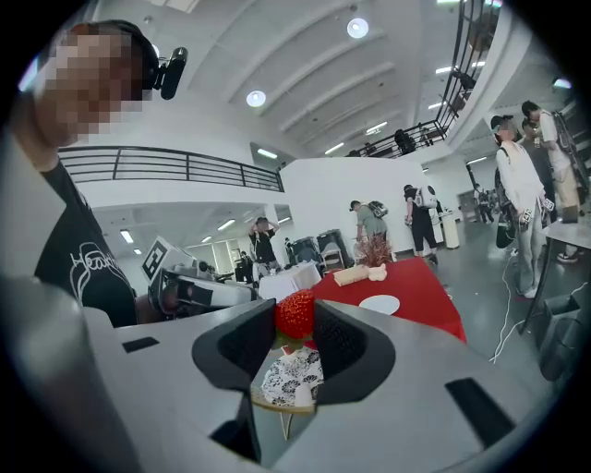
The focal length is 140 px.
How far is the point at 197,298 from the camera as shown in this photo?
149 millimetres

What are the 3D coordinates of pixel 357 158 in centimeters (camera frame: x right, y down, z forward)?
(163.9, -197.2, 324.8)

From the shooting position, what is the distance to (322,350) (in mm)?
88

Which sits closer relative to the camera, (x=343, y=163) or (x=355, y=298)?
(x=355, y=298)

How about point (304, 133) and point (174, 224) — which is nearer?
point (174, 224)

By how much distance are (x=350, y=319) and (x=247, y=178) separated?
433.7 cm

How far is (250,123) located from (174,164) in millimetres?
3346

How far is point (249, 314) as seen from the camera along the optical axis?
0.259 ft

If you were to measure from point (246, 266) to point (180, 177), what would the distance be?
3.21 meters

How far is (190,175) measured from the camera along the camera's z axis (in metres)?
2.54

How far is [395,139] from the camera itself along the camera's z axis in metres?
3.65

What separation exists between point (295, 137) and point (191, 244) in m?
6.58

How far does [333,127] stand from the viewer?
17.382ft

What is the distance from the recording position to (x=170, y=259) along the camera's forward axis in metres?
0.17

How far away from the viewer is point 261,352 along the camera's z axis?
8.3 centimetres

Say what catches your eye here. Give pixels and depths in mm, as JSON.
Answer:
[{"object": "plate", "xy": [379, 304], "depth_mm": 453}, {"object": "strawberry", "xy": [295, 313], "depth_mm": 101}]

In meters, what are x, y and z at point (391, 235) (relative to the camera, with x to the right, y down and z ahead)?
(2.283, 0.044, 2.929)

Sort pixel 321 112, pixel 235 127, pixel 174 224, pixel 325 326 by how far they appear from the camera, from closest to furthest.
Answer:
1. pixel 325 326
2. pixel 174 224
3. pixel 235 127
4. pixel 321 112
